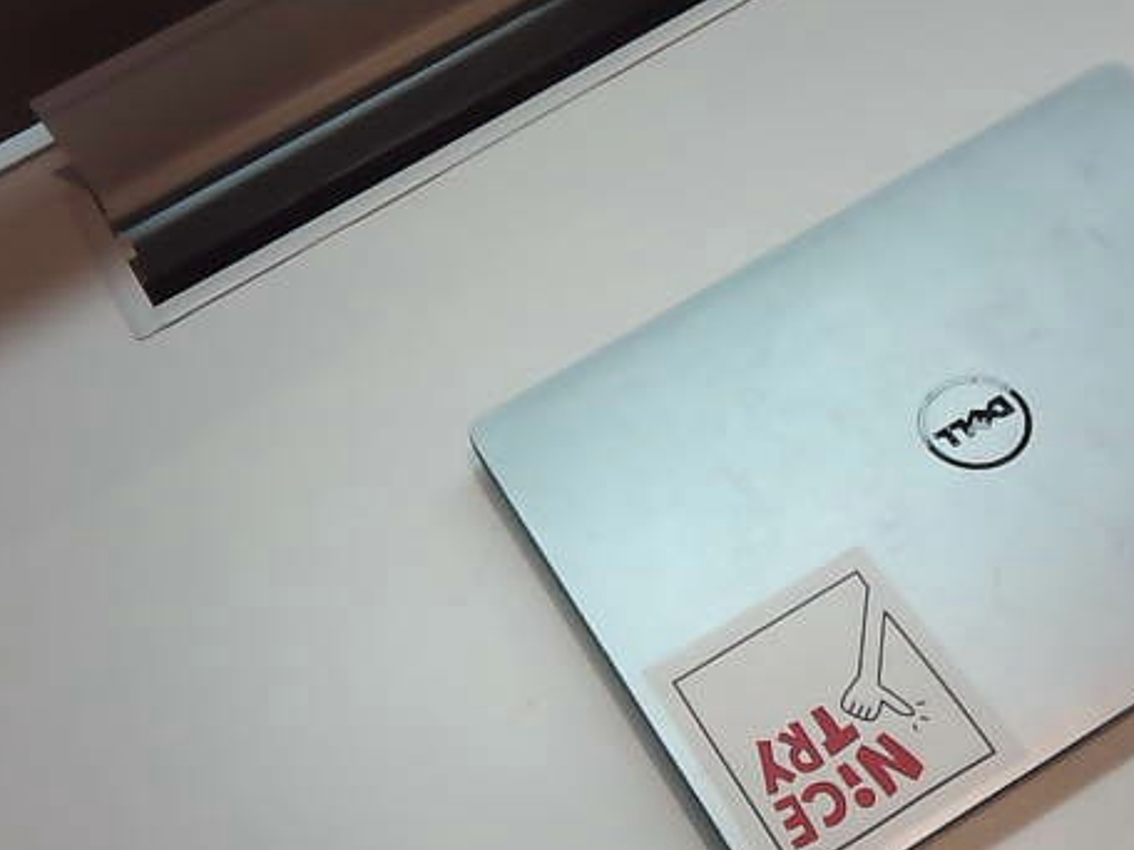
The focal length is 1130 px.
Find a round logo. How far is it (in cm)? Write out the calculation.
Location: (968, 421)
Opposite edges: (918, 422), (1030, 422)
Size in pixels = 1030 - 918 = 112 px
Actual size ≈ 4.0 cm
Depth = focal length × actual size / size in pixels = 1130 × 4.0 / 112 = 40.4 cm
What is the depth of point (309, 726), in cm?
42.6
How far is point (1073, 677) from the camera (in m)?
0.373
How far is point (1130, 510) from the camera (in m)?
0.396
